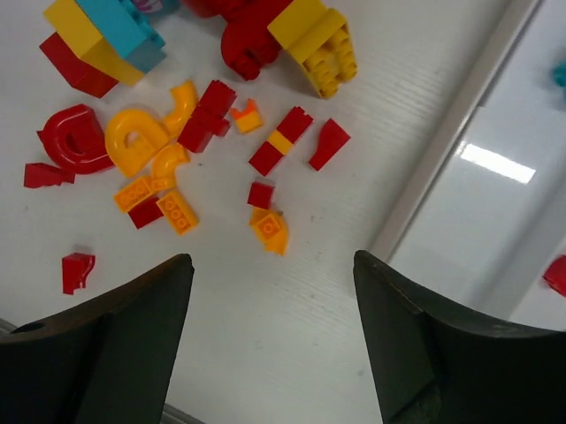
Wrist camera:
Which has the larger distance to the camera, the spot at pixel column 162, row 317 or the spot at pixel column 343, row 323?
spot at pixel column 343, row 323
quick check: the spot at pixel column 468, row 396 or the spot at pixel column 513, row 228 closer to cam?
spot at pixel column 468, row 396
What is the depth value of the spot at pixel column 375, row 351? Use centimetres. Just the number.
11.5
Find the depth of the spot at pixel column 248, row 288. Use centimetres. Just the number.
27.7
